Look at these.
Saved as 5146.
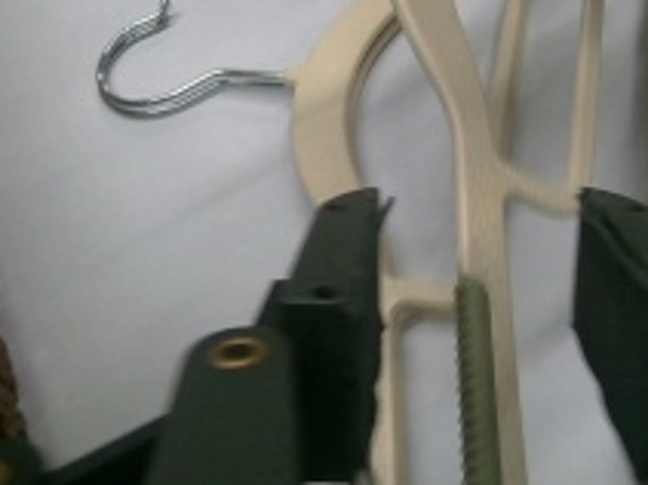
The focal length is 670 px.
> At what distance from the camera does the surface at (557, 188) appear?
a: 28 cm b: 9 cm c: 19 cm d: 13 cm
c
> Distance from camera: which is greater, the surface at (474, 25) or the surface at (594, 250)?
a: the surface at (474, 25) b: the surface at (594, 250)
a
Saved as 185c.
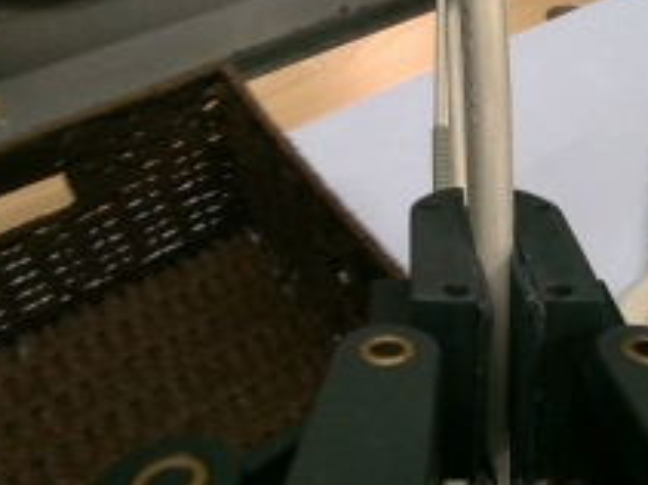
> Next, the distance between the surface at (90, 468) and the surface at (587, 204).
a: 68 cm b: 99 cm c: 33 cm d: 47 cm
c
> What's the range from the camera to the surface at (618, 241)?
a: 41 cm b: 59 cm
a
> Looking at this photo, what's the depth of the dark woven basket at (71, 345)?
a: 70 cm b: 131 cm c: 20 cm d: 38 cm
d
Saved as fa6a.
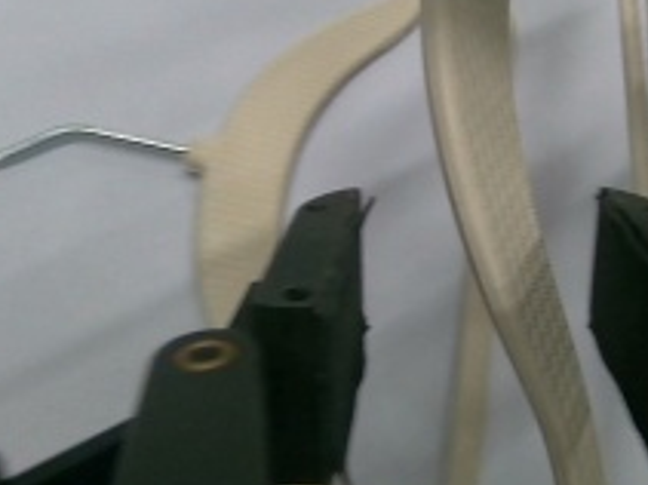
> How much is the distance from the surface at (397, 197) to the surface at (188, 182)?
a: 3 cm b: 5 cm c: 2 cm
b
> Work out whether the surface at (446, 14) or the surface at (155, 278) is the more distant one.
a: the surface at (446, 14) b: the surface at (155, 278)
b
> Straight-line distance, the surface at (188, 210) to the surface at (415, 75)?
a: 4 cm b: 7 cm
b
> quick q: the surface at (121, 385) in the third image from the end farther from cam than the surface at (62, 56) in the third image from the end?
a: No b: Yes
a
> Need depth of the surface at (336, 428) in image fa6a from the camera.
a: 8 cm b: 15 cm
a
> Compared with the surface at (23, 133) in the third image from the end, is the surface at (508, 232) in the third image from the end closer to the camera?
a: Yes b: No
a
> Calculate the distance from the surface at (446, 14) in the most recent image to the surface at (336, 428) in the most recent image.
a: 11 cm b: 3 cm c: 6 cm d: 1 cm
c
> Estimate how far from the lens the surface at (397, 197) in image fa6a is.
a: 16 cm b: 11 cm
a
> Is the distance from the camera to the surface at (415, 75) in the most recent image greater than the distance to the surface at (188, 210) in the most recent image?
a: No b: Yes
b
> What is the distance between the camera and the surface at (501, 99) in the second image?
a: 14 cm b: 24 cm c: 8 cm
c
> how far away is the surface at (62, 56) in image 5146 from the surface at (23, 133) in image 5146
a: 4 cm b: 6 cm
a
